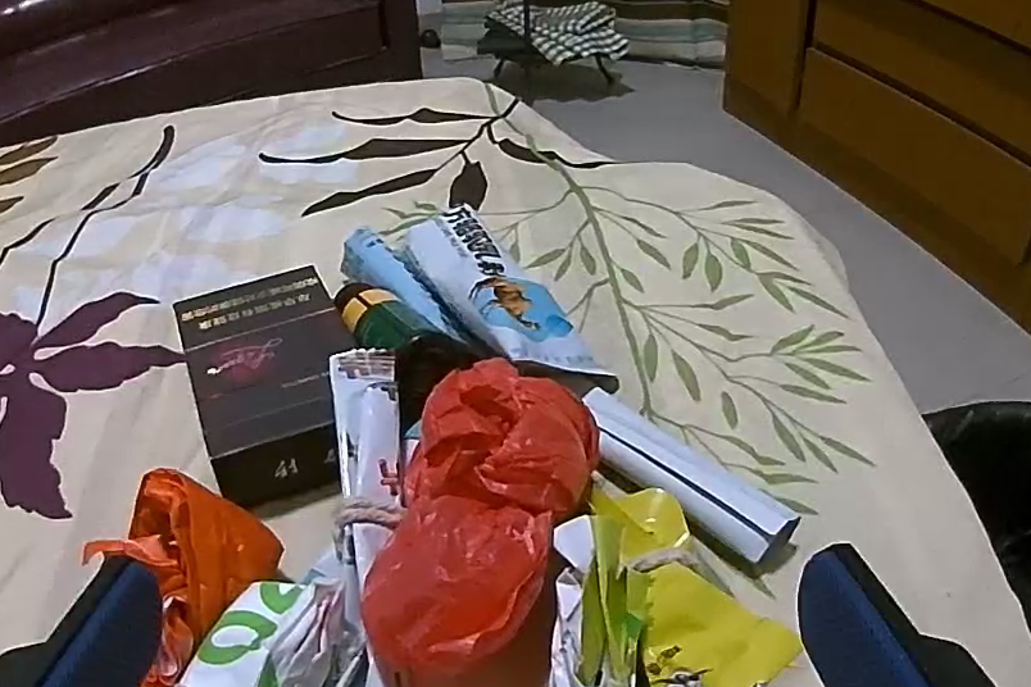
Is the width of the orange bag at (504,464) over 20 millimeters?
yes

Going by the photo, to move the orange bag at (504,464) to where the dark box at (262,342) is, would you go right or left?
left

Compared with the dark box at (262,342), is the yellow wrapper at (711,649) closer to the camera or farther from it?
closer

When the orange bag at (504,464) is moved to the dark box at (262,342), is the motion up or down in the image?
up

Which horizontal direction in the frame leads the dark box at (262,342) to the yellow wrapper?
right

which way does the yellow wrapper move in the image to get to the dark box at (262,342), up or down?
up

